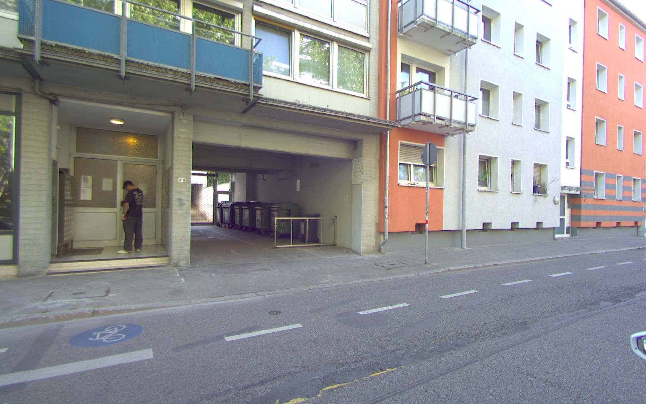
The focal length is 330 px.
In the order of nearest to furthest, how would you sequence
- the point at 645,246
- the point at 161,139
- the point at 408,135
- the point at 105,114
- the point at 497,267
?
1. the point at 105,114
2. the point at 497,267
3. the point at 161,139
4. the point at 408,135
5. the point at 645,246

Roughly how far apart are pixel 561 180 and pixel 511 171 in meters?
3.70

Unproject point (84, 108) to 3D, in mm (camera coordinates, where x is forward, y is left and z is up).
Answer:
(7245, 5271, 2019)

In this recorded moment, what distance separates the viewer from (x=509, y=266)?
29.1 feet

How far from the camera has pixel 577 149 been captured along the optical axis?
16.8 m

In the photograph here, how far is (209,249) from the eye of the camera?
9.41 m

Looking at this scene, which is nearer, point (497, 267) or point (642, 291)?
point (642, 291)

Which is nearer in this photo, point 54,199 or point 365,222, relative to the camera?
point 54,199

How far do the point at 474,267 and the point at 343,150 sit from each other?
4948 millimetres

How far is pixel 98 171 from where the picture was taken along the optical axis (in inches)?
345

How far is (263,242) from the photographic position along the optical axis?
11.2 meters

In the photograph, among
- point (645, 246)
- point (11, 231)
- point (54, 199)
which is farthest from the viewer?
point (645, 246)

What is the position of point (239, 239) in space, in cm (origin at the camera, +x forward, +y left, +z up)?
(1169, 305, -120)

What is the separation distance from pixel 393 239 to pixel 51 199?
29.1ft

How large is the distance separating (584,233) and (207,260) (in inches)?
754

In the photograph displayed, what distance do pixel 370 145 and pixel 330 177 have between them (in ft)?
7.38

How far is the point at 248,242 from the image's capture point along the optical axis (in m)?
11.0

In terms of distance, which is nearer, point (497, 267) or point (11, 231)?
point (11, 231)

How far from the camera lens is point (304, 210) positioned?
40.6 feet

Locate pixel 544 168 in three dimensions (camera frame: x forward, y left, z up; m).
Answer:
(15.16, -10.01, 1.59)

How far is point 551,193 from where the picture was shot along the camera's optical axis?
1541 cm

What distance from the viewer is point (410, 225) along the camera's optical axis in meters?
10.9

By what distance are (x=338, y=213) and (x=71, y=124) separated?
786cm
